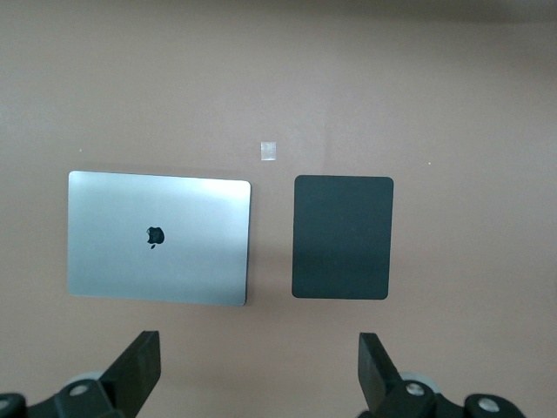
### Say whether the laptop seen at [151, 237] is less than 20 cm from the pincer tips. Return a boolean.
False

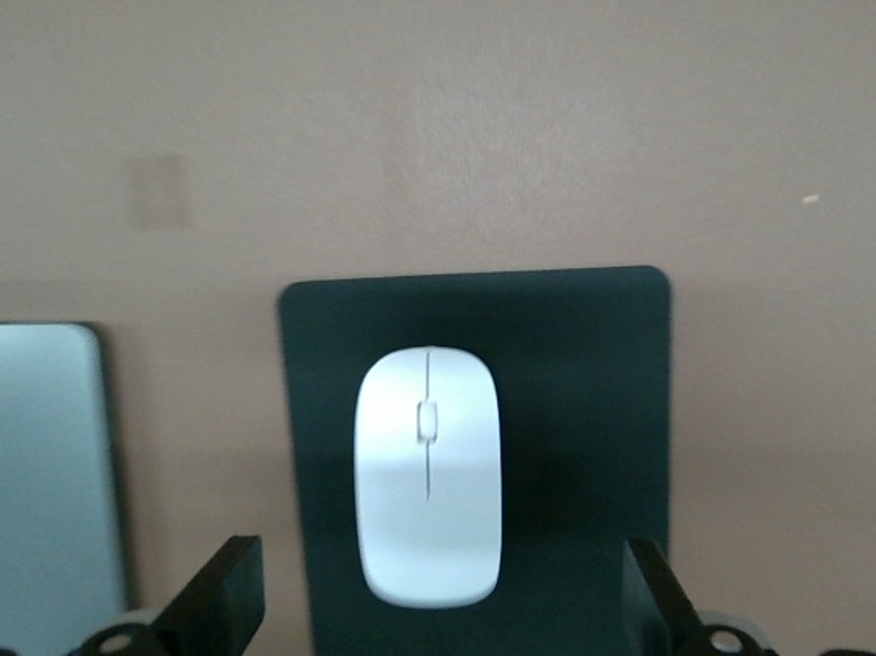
### Say whether the mouse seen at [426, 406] is less than 4 cm from the pincer tips. Return a boolean.
False

